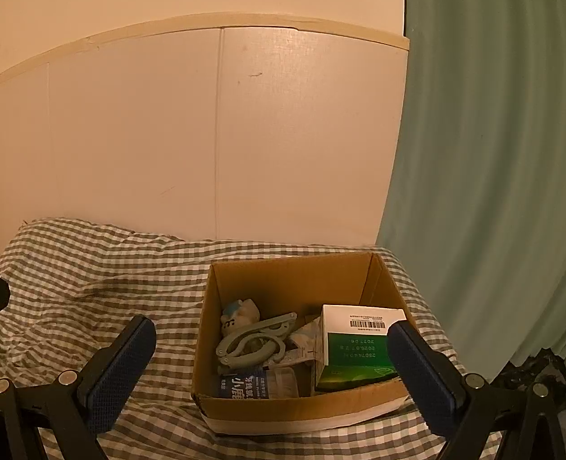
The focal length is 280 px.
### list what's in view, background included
A cardboard box holding a green and white carton, a grey-green plastic item and a blue-labelled packet, plus checked fabric, a pale panel, a green curtain and black gripper fingers.

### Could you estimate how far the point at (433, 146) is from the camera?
50.5 centimeters

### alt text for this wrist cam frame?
Two black gripper fingers in front of a cardboard box of odds and ends on checked fabric.

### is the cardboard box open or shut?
open at the top

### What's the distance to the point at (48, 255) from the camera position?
40.6 centimeters

